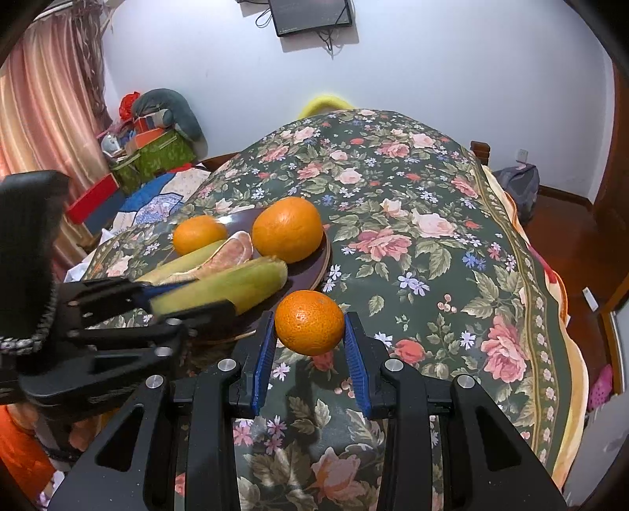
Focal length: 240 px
### Does the spot at x=201, y=116 lie beyond 0.84 m of the camera?
yes

### Depth to the spot at x=315, y=283, please.
about 0.191 m

### Check the photo: how much farther is the spot at x=321, y=132 than the spot at x=134, y=363?
about 0.378 m

### is the spot at x=463, y=276 nearer to camera compared to the spot at x=335, y=400
no

### Looking at this photo, what's the depth of the spot at x=373, y=421?
about 0.123 m

### Checking: how far is the spot at x=315, y=283 from the spot at x=321, y=132?
about 0.388 m

